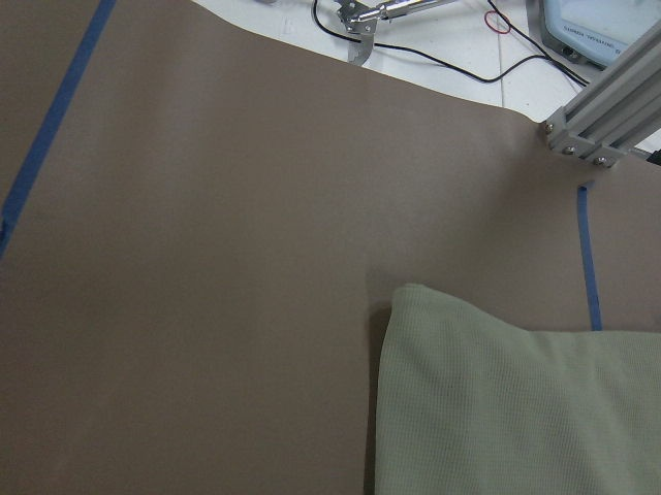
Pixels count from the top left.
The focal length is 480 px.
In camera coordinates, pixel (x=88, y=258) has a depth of 27.2 cm.
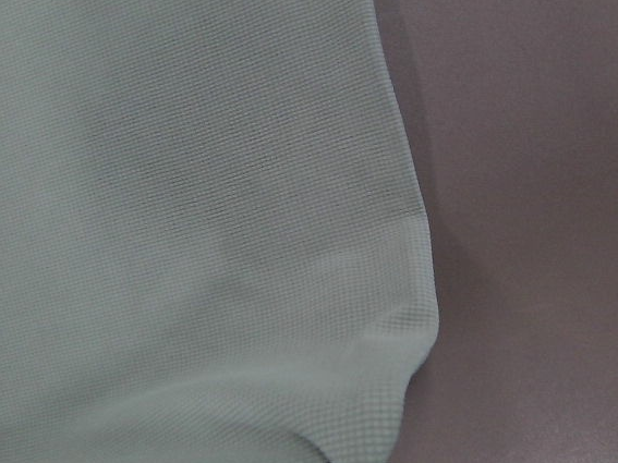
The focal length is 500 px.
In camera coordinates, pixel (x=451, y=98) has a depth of 22.0 cm.
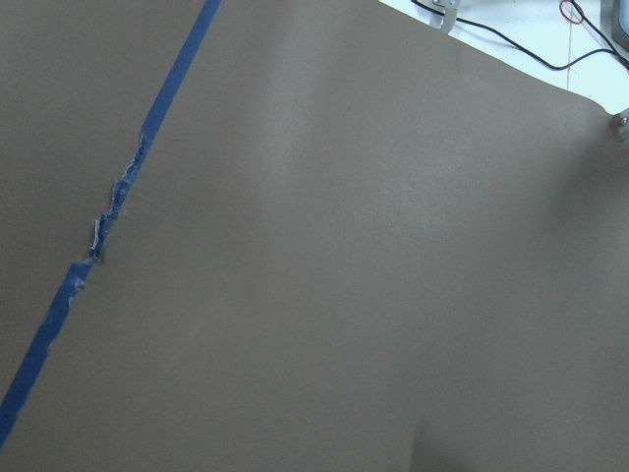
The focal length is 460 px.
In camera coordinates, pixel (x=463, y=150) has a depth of 36.3 cm.
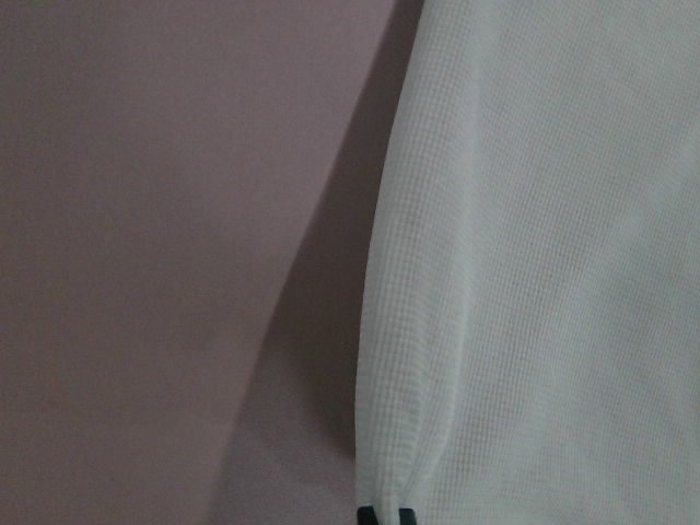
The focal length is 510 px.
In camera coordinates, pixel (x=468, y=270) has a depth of 19.7 cm.
